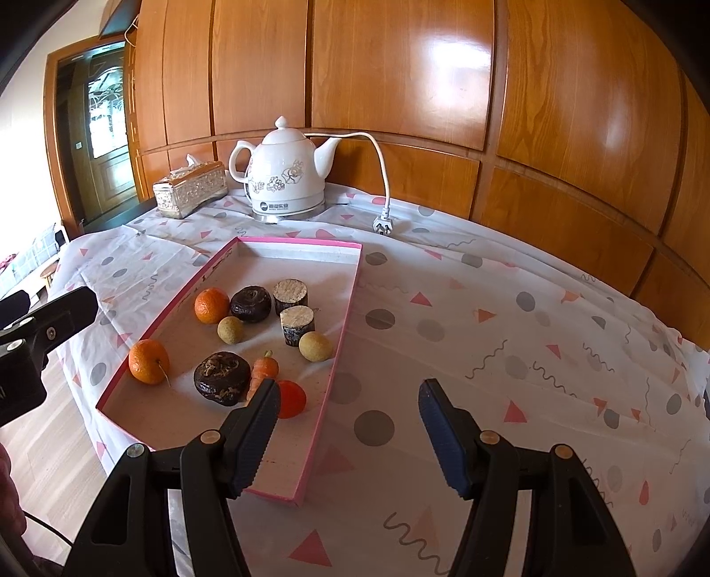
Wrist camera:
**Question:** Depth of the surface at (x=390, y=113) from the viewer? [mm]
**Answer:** 405 millimeters

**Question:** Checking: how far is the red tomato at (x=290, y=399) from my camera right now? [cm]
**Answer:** 18.2 centimeters

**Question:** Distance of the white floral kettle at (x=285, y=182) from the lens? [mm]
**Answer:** 424 millimeters

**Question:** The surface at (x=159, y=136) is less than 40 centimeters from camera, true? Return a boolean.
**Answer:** false

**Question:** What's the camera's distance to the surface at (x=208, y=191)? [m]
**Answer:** 0.565 meters

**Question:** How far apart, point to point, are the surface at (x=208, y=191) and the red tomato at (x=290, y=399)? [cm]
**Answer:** 60.4 centimeters

